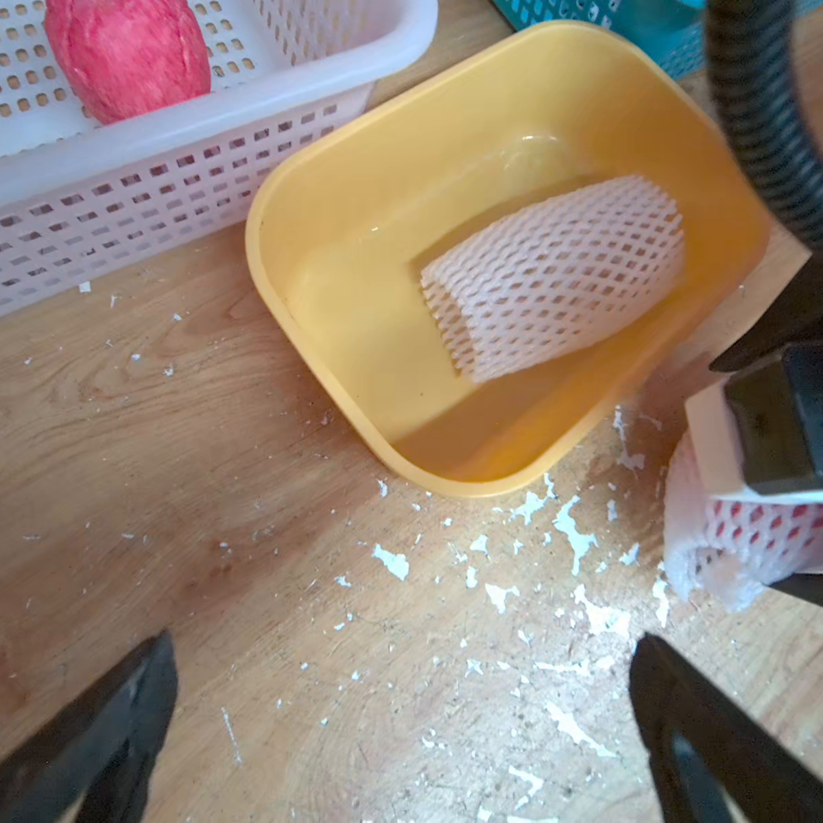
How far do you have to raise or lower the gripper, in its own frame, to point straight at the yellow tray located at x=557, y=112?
10.7 centimeters up.
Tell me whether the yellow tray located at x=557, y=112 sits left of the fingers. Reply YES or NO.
NO.
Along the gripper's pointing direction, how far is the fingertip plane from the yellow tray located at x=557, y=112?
26.8 centimeters.
